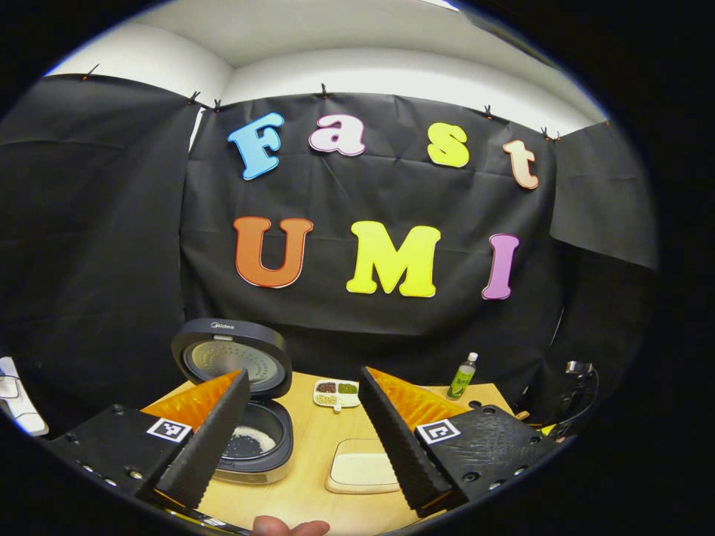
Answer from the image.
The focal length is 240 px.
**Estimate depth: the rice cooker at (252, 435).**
Its depth is about 35.6 cm.

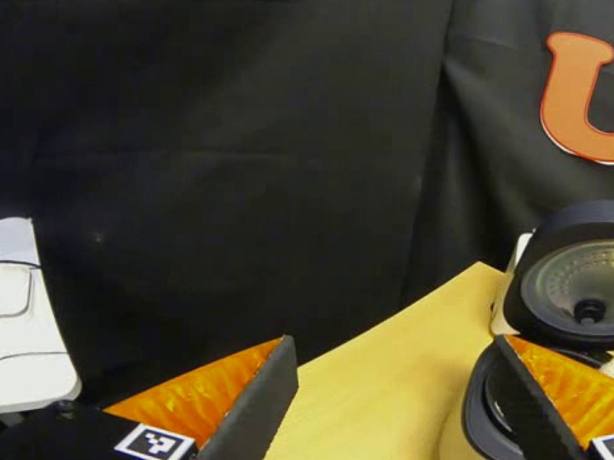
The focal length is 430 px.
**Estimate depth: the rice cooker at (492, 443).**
Its depth is about 32.8 cm.

